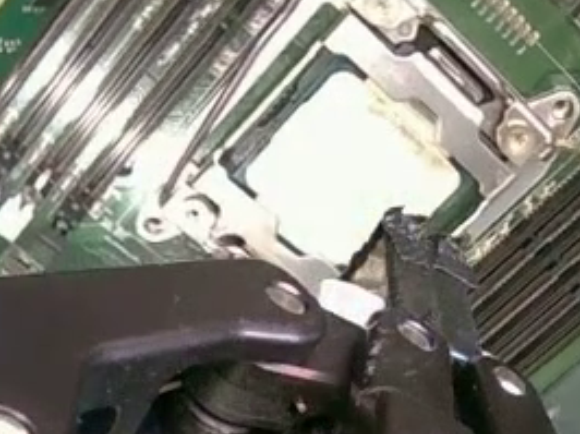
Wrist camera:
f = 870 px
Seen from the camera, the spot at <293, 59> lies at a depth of 21 centimeters.
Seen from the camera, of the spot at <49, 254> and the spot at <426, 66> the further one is the spot at <49, 254>.
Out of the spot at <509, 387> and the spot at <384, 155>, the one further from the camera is the spot at <384, 155>.
